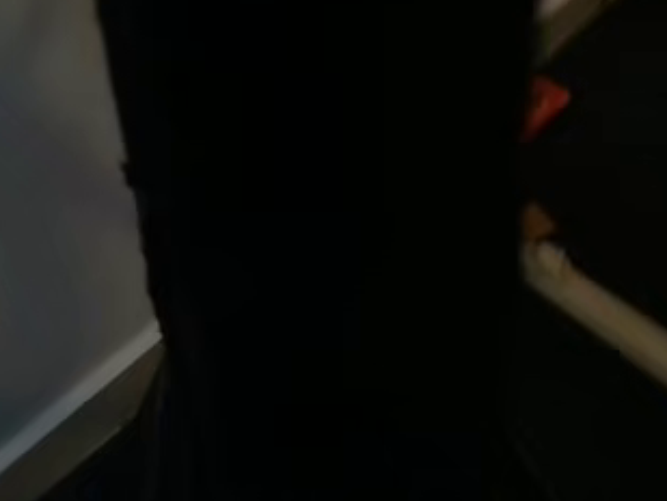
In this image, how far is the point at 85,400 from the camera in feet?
2.57

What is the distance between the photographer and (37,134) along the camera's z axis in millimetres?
530

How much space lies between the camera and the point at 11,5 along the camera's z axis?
44.0 cm

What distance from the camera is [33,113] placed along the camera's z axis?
1.689 ft

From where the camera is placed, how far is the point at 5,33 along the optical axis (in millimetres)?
453

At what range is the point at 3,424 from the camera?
71.9 cm

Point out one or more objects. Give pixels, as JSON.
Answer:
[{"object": "black handle", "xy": [316, 199]}]
